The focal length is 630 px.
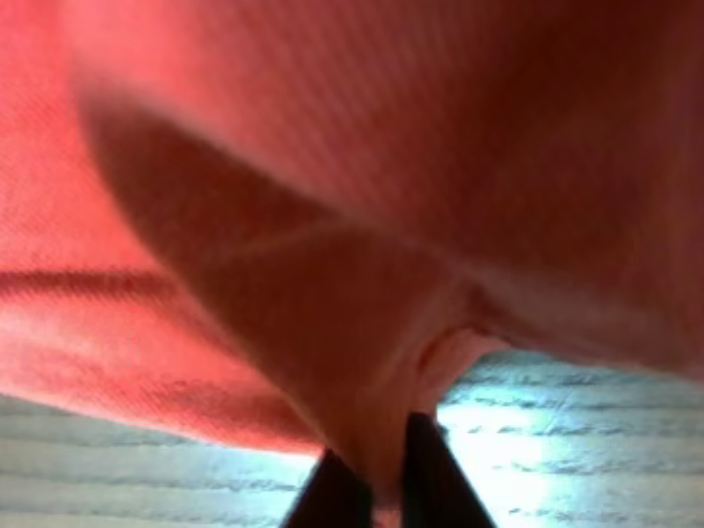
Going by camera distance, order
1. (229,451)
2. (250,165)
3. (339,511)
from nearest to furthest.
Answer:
(339,511) < (250,165) < (229,451)

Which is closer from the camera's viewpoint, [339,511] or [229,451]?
[339,511]

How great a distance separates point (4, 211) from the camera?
0.103 metres

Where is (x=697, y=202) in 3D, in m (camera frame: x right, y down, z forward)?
(0.047, -0.008, 0.083)

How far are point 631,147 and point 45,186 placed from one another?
8.8 cm

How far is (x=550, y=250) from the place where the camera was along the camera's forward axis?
0.085 m

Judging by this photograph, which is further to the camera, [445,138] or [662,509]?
[662,509]

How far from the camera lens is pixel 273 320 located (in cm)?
9.5

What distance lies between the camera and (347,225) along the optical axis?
90mm

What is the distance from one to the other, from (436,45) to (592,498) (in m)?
0.079

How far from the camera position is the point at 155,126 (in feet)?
0.296

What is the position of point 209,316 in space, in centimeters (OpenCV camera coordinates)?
(-2.2, 0.8, 10.0)

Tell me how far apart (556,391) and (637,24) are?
5.6 cm

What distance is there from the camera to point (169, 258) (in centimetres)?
9.7

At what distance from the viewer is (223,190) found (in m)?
0.092

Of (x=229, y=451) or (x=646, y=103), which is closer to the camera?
(x=646, y=103)

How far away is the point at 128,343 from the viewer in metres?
0.107

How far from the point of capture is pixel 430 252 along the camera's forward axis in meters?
0.089

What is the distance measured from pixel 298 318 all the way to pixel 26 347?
0.051 meters

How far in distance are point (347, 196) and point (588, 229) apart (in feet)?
0.108

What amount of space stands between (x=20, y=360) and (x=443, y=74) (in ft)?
0.289

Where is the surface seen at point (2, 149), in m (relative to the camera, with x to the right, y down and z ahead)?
(-0.055, -0.018, 0.100)

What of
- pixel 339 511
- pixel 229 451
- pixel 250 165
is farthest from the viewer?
pixel 229 451
